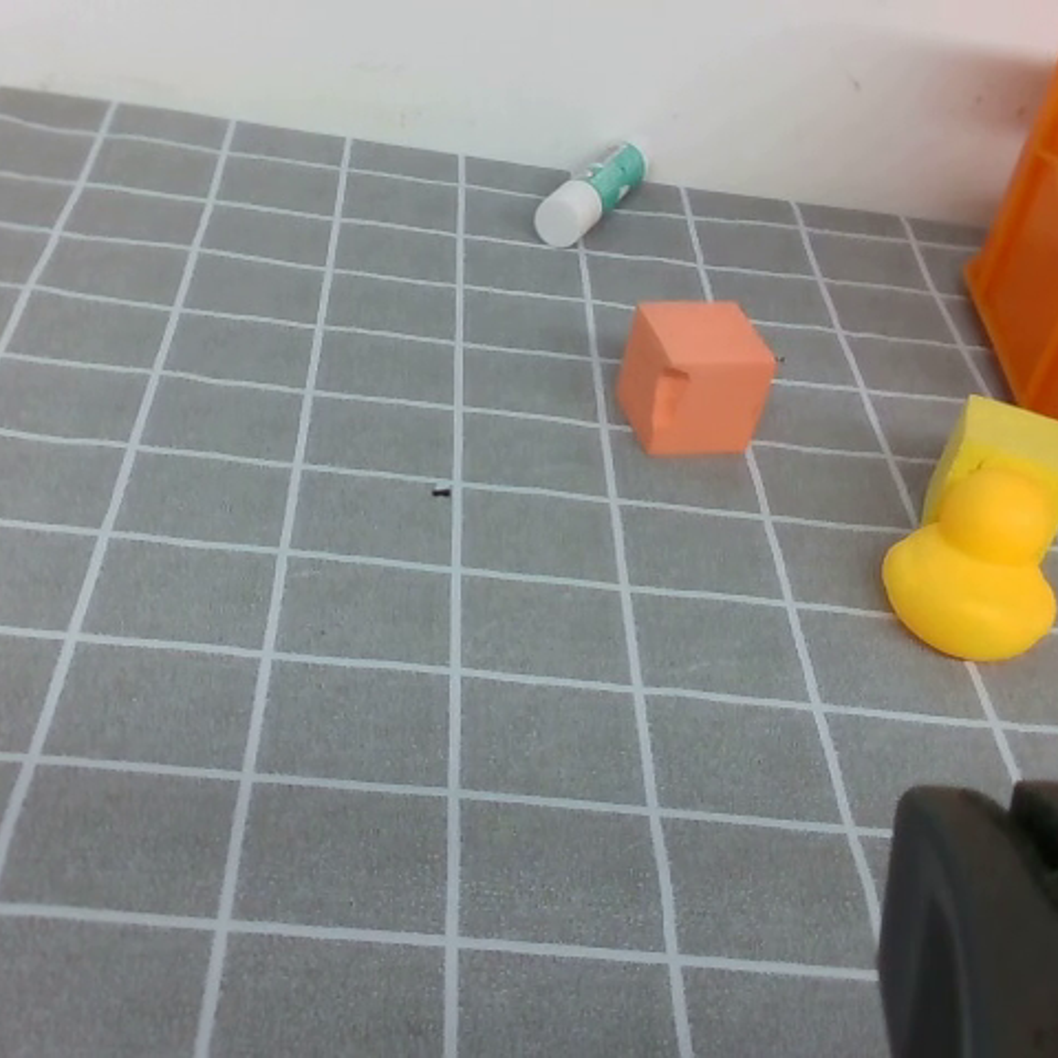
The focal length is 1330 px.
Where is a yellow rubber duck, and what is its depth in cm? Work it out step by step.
Location: (964, 583)
Opposite edges: (924, 637), (1049, 507)
Span in pixels = √((1049 − 924)² + (637 − 507)²) = 180 px
Actual span ≈ 5.1 cm
Distance = focal length × actual span ÷ span in pixels = 1330 × 5.1 ÷ 180 = 37.7 cm
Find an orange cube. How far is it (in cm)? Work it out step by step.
Location: (695, 373)
Opposite edges: (618, 379), (770, 379)
Span in pixels = 770 − 618 = 152 px
Actual span ≈ 5.3 cm
Distance = focal length × actual span ÷ span in pixels = 1330 × 5.3 ÷ 152 = 46.4 cm
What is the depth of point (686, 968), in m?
0.300
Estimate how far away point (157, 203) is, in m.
0.527
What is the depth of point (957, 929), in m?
0.088
